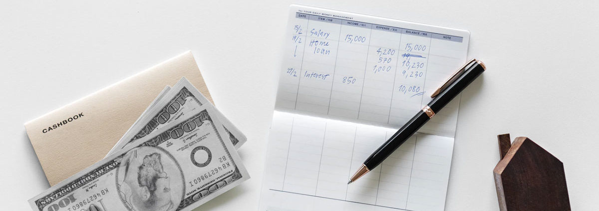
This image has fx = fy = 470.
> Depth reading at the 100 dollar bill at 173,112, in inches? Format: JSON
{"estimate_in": 14.7}
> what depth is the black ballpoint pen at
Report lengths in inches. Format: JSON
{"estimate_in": 14.5}
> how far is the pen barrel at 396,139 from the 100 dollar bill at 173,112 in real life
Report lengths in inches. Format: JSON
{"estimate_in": 7.0}
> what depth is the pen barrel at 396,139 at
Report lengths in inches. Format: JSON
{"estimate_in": 14.5}
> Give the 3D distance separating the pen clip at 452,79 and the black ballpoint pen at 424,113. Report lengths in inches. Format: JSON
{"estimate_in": 1.5}
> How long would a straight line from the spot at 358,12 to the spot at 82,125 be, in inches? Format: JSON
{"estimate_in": 9.4}
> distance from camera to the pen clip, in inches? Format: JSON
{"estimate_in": 14.8}
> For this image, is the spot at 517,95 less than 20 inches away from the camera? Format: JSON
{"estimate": true}
